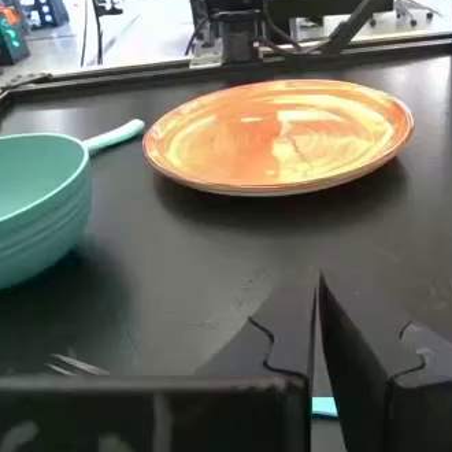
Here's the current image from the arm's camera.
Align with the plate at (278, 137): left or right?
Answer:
Looks like left.
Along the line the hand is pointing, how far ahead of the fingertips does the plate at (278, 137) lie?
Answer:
Around 378 millimetres forward.
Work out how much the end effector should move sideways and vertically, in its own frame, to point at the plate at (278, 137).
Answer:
Shift 10 millimetres left and 35 millimetres down.
